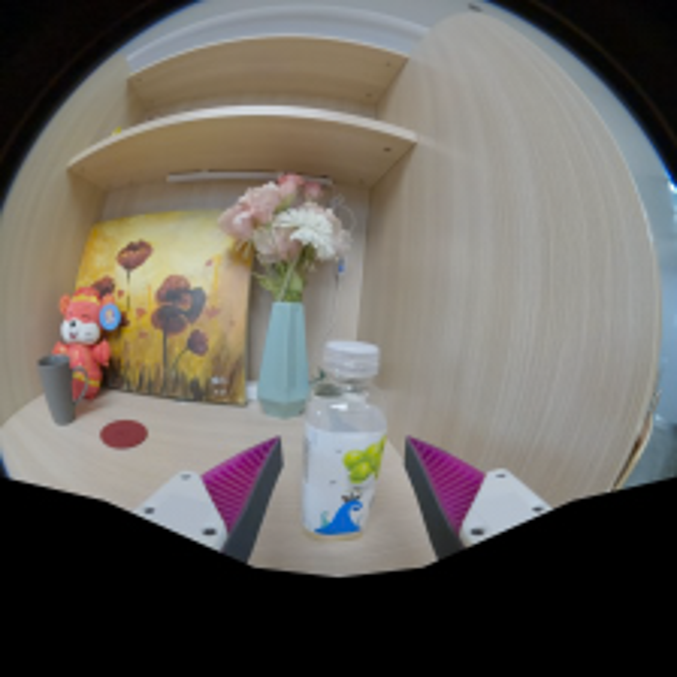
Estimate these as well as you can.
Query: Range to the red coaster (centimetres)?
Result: 28.3
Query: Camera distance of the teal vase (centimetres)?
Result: 42.9
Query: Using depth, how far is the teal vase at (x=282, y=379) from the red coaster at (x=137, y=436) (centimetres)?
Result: 26.5
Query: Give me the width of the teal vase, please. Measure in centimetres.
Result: 7.2
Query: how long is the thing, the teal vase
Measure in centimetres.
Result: 19.3
